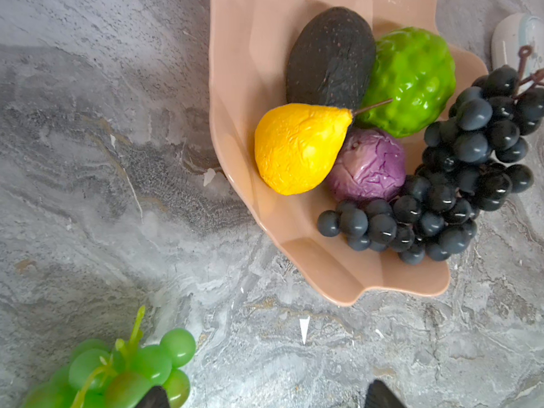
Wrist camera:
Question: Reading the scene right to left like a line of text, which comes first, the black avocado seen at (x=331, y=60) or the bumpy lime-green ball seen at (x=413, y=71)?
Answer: The bumpy lime-green ball.

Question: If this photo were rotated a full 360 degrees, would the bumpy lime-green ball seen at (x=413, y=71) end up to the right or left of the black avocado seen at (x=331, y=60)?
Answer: Right.

